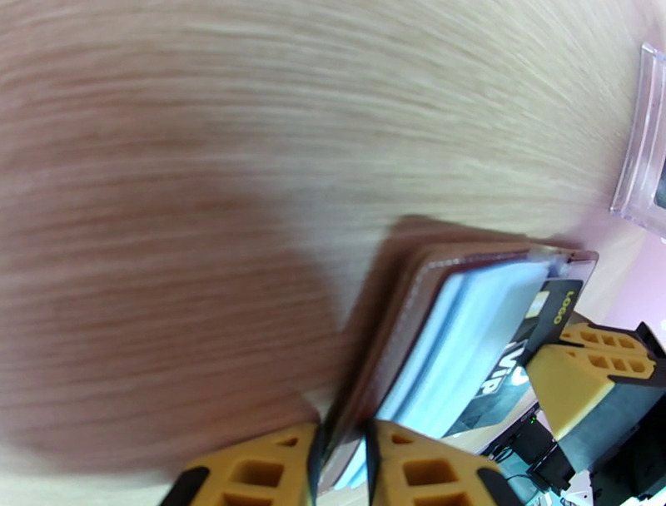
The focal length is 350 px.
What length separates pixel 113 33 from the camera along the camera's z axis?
0.082ft

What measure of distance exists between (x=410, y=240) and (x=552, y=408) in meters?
0.11

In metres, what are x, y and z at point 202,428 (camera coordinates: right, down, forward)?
(-0.029, 0.037, 0.066)

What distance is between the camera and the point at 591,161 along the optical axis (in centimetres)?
10.2

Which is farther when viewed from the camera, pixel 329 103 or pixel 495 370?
pixel 495 370

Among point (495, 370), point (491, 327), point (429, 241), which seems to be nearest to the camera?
point (429, 241)

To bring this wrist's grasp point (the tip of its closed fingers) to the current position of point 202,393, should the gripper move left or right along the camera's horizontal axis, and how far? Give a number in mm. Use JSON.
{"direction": "left", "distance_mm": 28}

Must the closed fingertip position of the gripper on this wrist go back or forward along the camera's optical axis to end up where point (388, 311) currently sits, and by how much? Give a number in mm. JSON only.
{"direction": "back", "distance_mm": 17}

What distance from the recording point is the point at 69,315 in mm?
39

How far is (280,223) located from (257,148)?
12mm

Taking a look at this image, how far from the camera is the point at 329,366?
0.251 feet

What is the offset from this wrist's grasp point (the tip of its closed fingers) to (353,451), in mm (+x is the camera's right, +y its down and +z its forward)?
(3, 9, 3)

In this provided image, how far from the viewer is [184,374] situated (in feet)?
0.18

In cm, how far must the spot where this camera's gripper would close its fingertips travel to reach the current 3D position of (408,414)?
2.0

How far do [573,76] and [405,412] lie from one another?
110mm

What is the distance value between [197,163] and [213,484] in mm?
59

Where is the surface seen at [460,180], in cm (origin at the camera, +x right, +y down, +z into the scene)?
(2.5, -1.6, 6.6)

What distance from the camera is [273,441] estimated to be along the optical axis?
0.245 ft

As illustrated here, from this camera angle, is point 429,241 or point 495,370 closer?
point 429,241

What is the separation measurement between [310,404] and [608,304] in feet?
1.85

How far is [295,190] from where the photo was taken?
0.05m

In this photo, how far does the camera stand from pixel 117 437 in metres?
0.06

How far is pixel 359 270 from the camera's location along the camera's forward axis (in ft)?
0.21

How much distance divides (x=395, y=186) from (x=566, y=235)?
0.10 m

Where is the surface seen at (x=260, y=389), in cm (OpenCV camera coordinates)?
(-1.6, 2.7, 6.9)

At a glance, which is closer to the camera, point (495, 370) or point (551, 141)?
point (551, 141)

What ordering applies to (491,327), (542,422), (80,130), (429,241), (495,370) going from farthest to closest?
(542,422), (495,370), (491,327), (429,241), (80,130)
